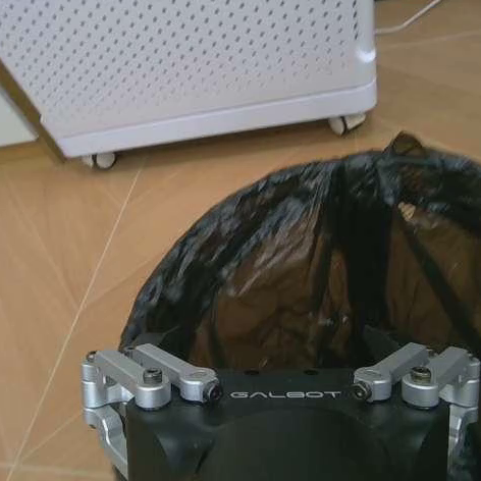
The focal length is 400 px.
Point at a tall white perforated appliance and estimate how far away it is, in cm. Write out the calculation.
Position in the image: (120, 70)
Edges: (12, 74), (375, 74)
Span in the image = 375 − 12 = 363 px
True span ≈ 58.5 cm
Depth = focal length × true span ÷ span in the image = 400 × 58.5 ÷ 363 = 64.5 cm
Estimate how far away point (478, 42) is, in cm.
74.7
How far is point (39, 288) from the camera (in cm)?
62.7
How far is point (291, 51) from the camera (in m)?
0.573
